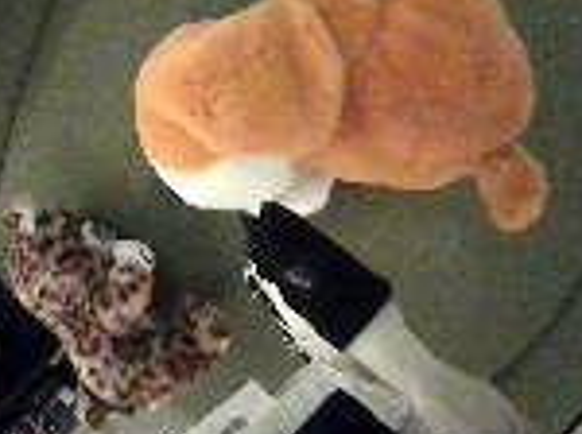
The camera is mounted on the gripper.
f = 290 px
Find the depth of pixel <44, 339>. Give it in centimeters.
Approximately 30.8 centimeters.
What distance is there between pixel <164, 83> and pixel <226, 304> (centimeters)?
I get 18.1 centimeters.
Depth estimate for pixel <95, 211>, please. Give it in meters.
About 0.192 meters from the camera.
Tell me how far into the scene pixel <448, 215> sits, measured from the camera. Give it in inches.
The camera is 8.0 inches from pixel <448, 215>.
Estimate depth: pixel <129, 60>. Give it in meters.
Somewhere near 0.152 meters.
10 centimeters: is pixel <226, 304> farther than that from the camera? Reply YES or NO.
YES
